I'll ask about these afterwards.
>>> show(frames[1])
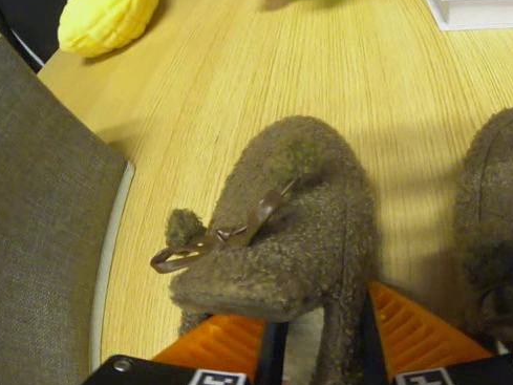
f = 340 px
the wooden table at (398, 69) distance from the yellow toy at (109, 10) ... 386 mm
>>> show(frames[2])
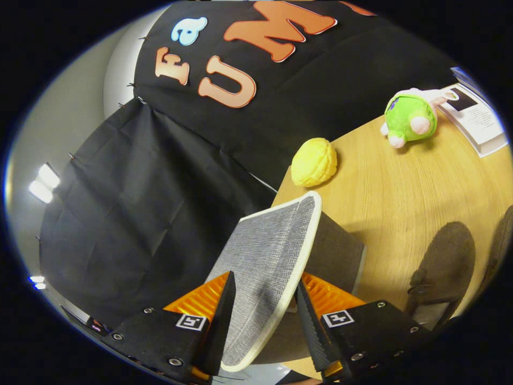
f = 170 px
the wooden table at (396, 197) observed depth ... 246 mm
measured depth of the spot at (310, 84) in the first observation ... 255 mm
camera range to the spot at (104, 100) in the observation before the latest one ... 381 mm
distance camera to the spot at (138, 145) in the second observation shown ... 966 mm
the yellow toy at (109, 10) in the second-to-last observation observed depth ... 375 mm
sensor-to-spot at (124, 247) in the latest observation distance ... 745 mm
